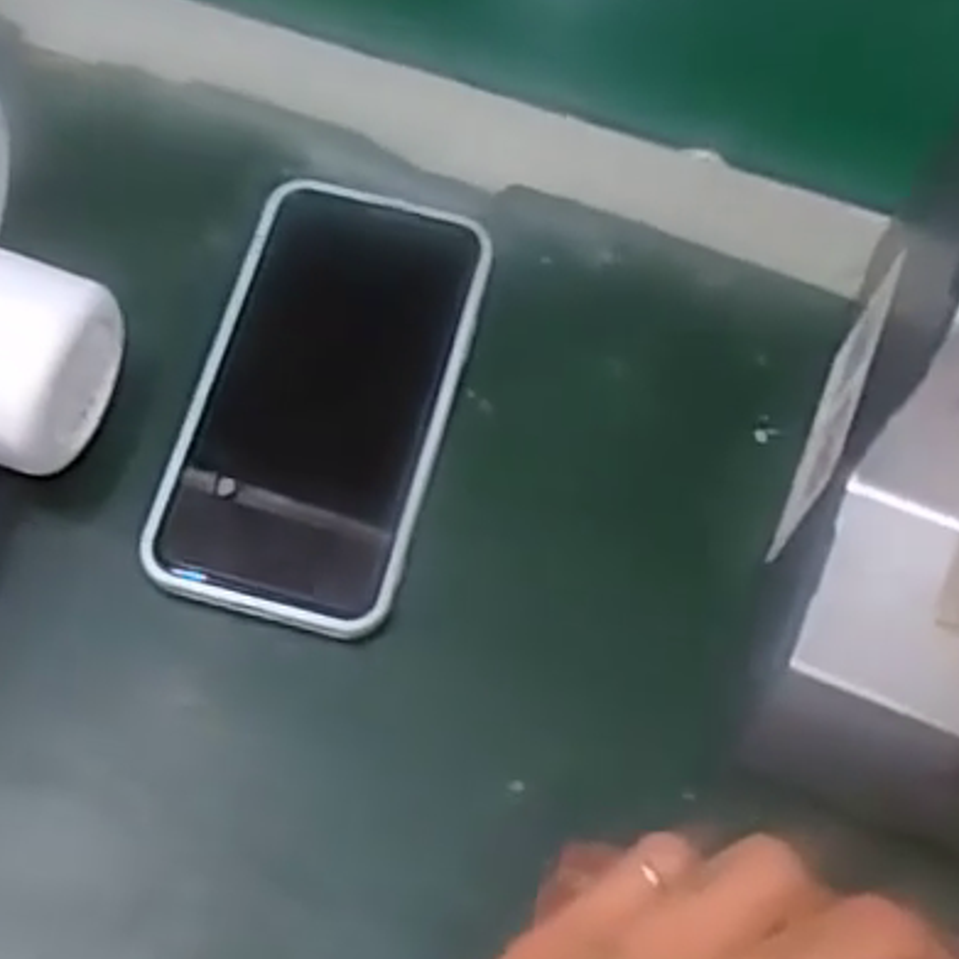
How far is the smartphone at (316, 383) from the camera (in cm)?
43.9
